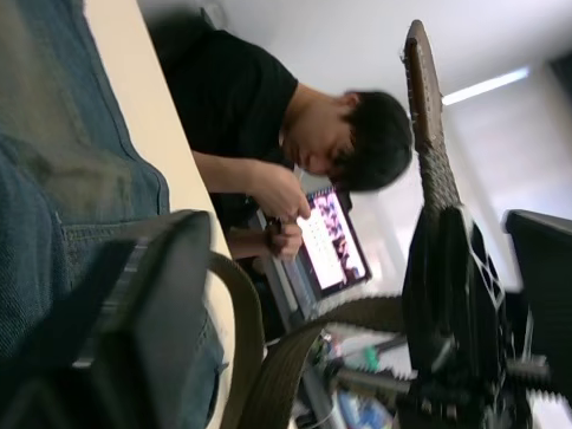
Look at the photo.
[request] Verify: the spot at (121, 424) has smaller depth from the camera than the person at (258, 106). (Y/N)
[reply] Y
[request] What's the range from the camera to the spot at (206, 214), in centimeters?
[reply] 10.2 cm from the camera.
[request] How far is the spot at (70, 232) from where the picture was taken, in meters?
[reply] The camera is 0.220 m from the spot at (70, 232).
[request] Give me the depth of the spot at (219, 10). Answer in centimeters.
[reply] About 92.1 cm.
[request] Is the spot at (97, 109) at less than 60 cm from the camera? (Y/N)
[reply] Y
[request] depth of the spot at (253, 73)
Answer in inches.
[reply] It's about 36.2 in away.
